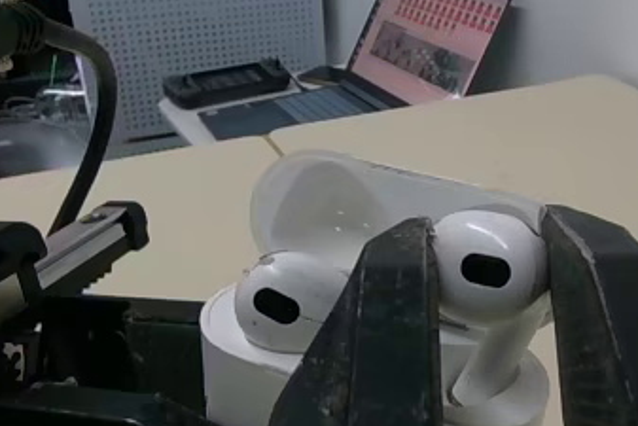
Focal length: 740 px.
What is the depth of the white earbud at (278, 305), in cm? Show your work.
Physical size ≈ 1.5 cm
Edges: (255, 343), (310, 256)
Size in the image = sqrt((310 - 255)^2 + (343 - 256)^2) = 103 px
Depth = focal length * physical size / size in the image = 740 * 1.5 / 103 = 10.8 cm
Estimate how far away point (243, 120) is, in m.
1.017
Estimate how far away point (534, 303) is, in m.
0.097
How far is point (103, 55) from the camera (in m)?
0.180
